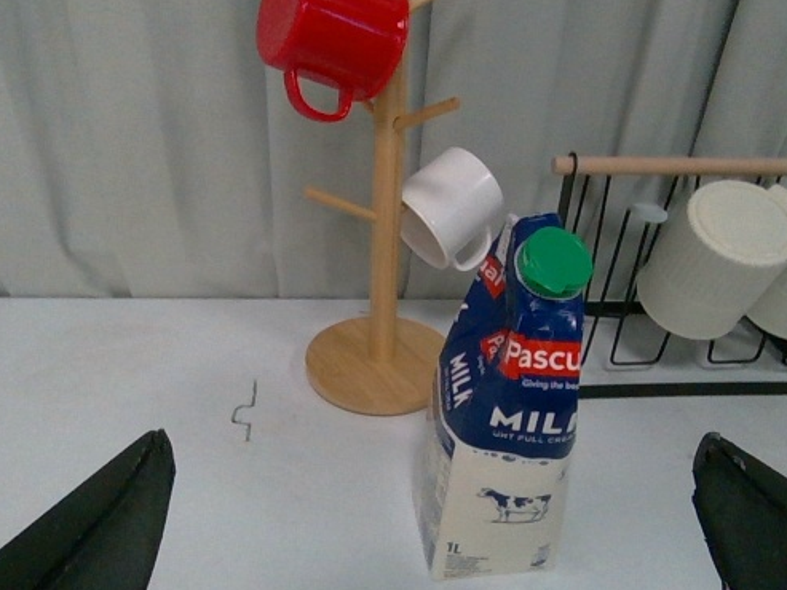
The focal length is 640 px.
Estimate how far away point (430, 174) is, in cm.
47.1
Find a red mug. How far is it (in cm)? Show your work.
Location: (334, 21)
Endpoints: (258, 18), (397, 63)
Size in the image = √((397 − 258)² + (63 − 18)²) = 146 px
Physical size ≈ 8.6 cm
Distance = focal length × physical size / size in the image = 640 × 8.6 / 146 = 37.7 cm
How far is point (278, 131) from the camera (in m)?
0.507
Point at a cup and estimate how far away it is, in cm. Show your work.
Location: (454, 196)
Endpoints: (413, 250), (490, 174)
Size in the image = √((490 − 413)² + (250 − 174)²) = 108 px
Physical size ≈ 8.2 cm
Distance = focal length × physical size / size in the image = 640 × 8.2 / 108 = 48.6 cm
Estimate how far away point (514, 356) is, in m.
0.279
